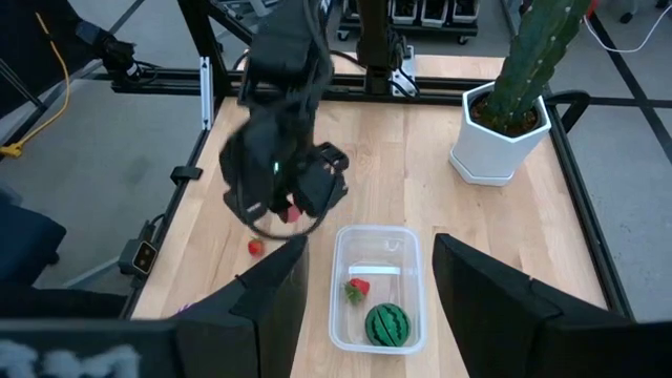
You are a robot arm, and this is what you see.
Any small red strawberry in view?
yes
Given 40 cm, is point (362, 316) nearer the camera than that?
no
